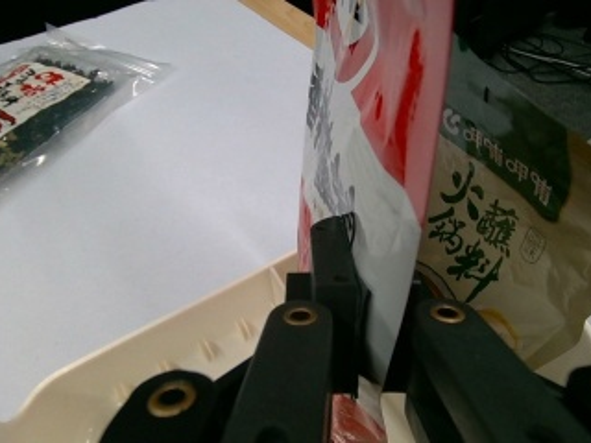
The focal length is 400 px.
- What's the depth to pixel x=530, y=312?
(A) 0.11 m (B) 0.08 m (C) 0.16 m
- (C)
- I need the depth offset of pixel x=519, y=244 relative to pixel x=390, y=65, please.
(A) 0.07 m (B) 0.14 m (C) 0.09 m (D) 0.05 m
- (C)
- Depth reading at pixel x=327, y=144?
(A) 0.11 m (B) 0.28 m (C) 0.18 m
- (A)
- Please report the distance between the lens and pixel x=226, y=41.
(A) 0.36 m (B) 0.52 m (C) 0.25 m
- (B)
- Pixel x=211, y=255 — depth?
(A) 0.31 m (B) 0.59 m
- (A)
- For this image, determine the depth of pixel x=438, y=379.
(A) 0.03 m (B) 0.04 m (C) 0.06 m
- (C)
